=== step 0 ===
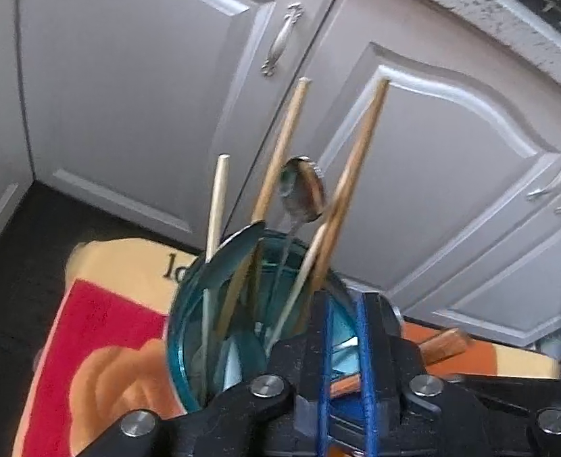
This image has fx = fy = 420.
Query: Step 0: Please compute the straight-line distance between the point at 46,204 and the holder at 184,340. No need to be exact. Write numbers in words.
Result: eight hundred eight millimetres
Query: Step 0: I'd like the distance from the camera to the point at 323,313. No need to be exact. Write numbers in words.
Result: one hundred nine millimetres
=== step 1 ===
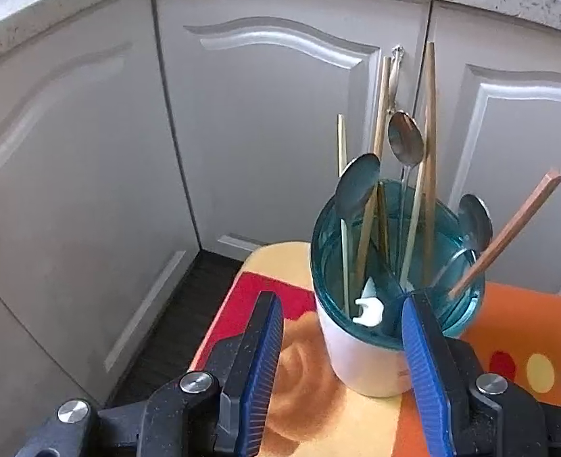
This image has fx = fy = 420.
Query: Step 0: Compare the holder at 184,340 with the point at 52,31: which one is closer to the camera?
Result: the holder at 184,340
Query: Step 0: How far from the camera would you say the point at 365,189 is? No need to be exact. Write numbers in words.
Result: six hundred forty-three millimetres
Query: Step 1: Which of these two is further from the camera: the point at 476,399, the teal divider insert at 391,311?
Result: the teal divider insert at 391,311
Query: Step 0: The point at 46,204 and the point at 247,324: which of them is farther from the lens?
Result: the point at 46,204
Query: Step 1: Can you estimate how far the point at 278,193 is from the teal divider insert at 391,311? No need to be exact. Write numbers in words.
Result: five hundred forty-seven millimetres
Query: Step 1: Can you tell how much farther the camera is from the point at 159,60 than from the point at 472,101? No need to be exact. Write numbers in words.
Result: one hundred sixty-two millimetres
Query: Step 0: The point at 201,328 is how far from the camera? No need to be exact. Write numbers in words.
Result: two hundred thirty-six millimetres
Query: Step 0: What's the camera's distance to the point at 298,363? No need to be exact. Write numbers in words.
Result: ninety-one millimetres
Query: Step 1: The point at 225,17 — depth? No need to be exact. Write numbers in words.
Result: five hundred eighty-seven millimetres
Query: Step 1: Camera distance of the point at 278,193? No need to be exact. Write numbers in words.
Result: eight hundred eight millimetres
